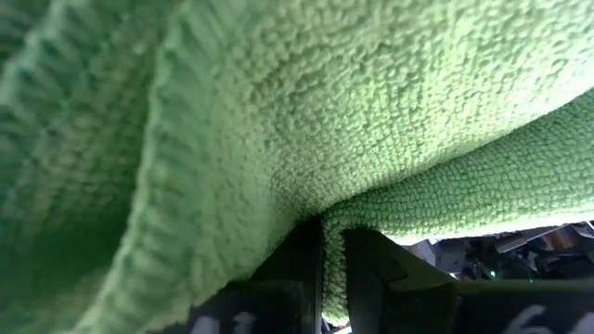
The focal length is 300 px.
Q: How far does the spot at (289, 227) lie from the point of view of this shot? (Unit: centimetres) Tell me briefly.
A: 8.3 centimetres, roughly.
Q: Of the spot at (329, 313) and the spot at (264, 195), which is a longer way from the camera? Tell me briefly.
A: That would be the spot at (329, 313).
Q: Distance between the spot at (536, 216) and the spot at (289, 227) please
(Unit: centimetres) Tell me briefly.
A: Straight line: 6.7 centimetres.
